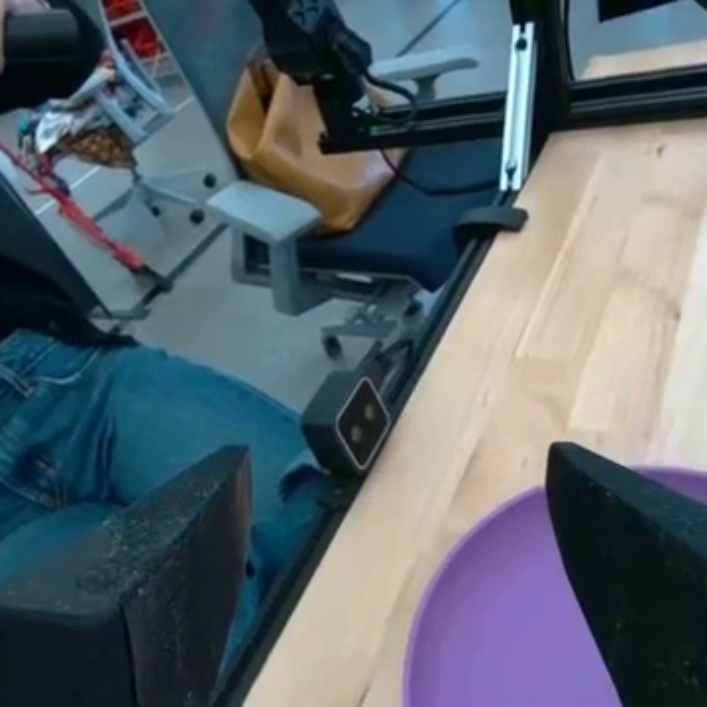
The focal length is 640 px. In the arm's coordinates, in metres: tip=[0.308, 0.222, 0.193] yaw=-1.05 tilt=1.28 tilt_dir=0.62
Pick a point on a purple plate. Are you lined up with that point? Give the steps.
Purple plate: at (501, 647)
Going straight down, the gripper lands: below the picture
Error right in the picture ≈ -0.005 m
Error up in the picture ≈ 0.068 m
Picture right, in the arm's axes = (cos(yaw), sin(yaw)) = (cos(-1.05), sin(-1.05)) = (0.498, -0.867)
Picture up, in the arm's axes = (-sin(yaw), cos(yaw)) = (0.867, 0.498)
Move = error right × picture right + error up × picture up = -0.005 × (0.498, -0.867) + 0.068 × (0.867, 0.498) = (0.056, 0.038) m
Goal = tip + move = (0.308, 0.222) + (0.056, 0.038) = (0.364, 0.260) m
Distance to move = √(0.056² + 0.038²) = 0.068 m
Lined up (within 0.02 m)? 0.068 ≥ 0.02, so no
